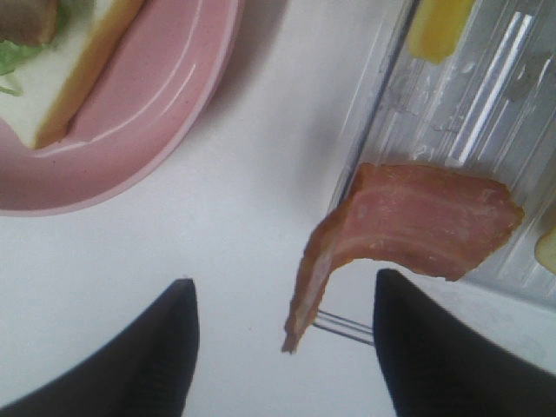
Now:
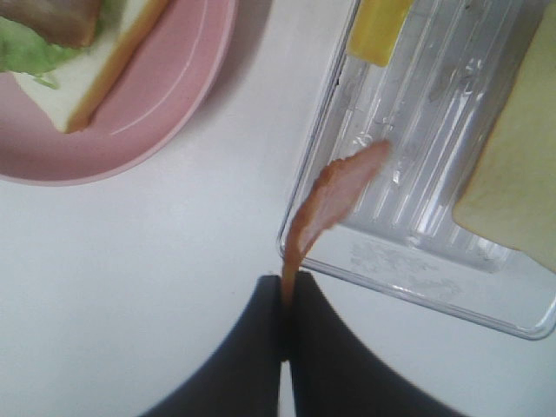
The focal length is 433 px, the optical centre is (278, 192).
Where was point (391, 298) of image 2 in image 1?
hidden
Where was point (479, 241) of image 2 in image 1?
out of view
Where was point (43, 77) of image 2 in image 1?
[0, 82]
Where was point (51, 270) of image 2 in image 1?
[42, 298]
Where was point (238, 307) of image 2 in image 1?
[257, 344]
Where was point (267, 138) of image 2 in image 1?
[289, 149]
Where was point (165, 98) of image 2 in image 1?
[159, 102]
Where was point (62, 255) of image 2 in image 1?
[52, 282]
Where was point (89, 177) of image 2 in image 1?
[66, 205]
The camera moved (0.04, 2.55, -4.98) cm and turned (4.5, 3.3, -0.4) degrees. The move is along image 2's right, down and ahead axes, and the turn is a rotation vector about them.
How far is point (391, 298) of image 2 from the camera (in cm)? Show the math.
In image 1: hidden, so can't triangulate
Depth: about 25.6 cm
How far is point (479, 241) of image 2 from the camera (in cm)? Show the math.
In image 1: out of view, so can't triangulate
Depth: about 24.0 cm
